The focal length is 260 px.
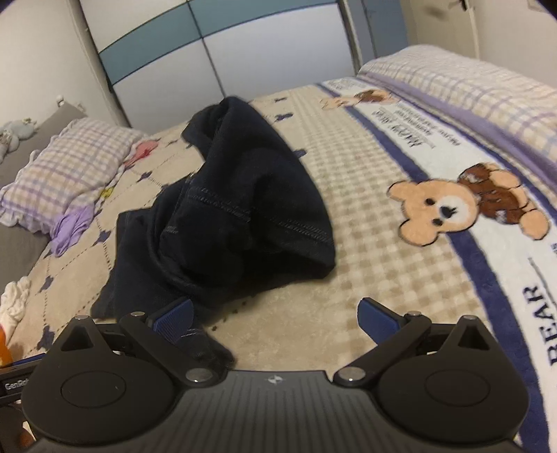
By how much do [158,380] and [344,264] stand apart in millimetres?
241

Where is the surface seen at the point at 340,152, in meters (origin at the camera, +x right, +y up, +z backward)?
(0.124, 0.158, -0.459)

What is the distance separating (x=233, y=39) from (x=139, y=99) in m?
0.756

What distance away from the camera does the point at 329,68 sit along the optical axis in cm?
132.3

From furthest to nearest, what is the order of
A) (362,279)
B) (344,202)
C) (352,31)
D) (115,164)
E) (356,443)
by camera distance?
(352,31), (115,164), (344,202), (362,279), (356,443)

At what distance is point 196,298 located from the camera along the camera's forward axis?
240mm

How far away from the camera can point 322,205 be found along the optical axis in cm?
24.4

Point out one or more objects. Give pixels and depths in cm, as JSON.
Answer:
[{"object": "bear blanket", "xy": [400, 265], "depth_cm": 24.3}]

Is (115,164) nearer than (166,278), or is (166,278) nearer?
(166,278)

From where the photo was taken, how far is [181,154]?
754 millimetres

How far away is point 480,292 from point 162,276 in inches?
12.18

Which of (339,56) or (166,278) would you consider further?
(339,56)

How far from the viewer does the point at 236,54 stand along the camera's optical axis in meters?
1.272

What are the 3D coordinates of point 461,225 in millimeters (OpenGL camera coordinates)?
(217, 13, -244)

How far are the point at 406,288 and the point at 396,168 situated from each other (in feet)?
0.734

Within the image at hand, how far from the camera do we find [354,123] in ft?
1.816

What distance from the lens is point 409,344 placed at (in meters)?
0.066

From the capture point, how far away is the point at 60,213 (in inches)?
23.78
